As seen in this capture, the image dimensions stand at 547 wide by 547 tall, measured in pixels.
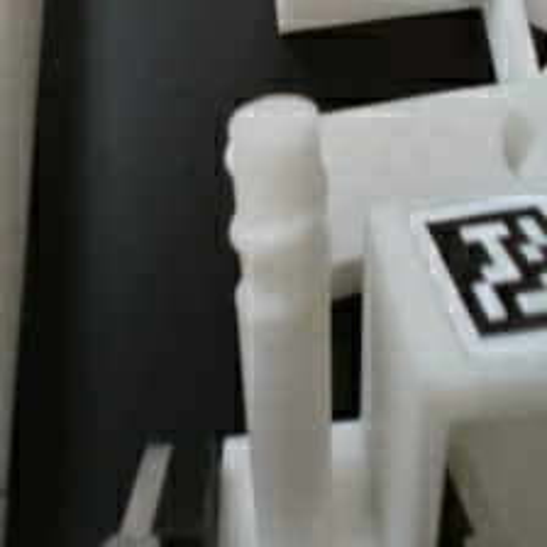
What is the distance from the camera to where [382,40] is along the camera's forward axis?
17.8cm

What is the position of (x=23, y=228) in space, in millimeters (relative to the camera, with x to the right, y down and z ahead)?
(-88, -8, 135)

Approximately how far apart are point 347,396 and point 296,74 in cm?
8.0

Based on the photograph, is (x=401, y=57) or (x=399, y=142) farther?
(x=401, y=57)

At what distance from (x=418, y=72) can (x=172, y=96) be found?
11.0cm

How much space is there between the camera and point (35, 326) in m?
0.132

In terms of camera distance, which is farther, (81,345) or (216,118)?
(216,118)

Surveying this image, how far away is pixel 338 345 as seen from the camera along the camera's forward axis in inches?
5.86

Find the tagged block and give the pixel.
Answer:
[465, 294]

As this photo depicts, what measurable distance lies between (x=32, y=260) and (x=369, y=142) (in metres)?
0.119

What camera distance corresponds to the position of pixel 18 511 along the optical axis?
121 mm

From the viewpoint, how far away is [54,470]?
12.5 centimetres

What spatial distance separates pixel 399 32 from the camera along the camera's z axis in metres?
0.180

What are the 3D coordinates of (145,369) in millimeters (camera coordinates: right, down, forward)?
(-46, 20, 136)

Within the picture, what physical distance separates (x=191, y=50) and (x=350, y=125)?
0.072m

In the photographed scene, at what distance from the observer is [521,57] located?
161 millimetres

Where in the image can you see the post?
[272, 318]

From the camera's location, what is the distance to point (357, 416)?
0.145 metres
